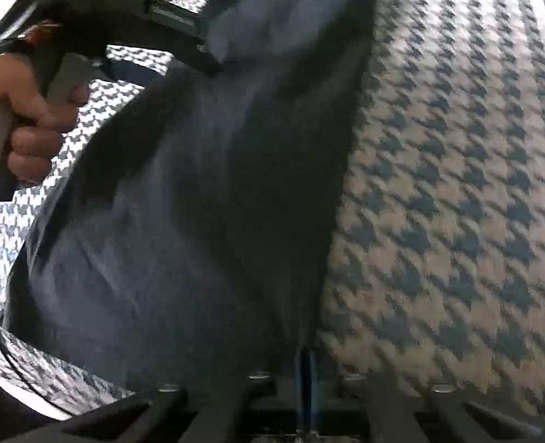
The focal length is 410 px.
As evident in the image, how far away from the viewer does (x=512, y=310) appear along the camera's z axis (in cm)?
14.7

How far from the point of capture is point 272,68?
0.991 feet

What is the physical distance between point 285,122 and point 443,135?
0.100 meters

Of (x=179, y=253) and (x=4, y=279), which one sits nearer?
(x=179, y=253)

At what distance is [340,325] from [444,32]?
256mm

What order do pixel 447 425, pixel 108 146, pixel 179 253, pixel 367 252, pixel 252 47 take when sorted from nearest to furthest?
pixel 447 425, pixel 367 252, pixel 179 253, pixel 108 146, pixel 252 47

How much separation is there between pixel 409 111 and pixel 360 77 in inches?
2.10

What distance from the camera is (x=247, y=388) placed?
0.088 metres

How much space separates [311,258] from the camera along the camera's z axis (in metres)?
0.194

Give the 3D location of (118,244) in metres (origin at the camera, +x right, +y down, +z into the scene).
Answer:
(-0.093, 0.012, 0.236)

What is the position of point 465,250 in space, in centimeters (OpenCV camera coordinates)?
(8.7, 1.2, 17.1)

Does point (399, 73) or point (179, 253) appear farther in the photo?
point (399, 73)

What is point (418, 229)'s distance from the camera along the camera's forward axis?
18.6cm

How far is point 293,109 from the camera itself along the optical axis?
268 mm

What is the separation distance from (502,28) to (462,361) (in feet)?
0.907

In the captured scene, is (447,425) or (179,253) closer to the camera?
(447,425)

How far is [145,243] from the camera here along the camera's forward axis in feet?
0.750

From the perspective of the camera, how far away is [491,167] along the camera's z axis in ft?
0.638

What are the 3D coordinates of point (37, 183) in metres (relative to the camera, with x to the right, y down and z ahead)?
(-0.143, -0.026, 0.221)

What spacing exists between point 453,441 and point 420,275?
114 millimetres

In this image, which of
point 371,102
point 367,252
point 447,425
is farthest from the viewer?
point 371,102

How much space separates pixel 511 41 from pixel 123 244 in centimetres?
31.6

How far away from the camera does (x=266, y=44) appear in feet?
1.066
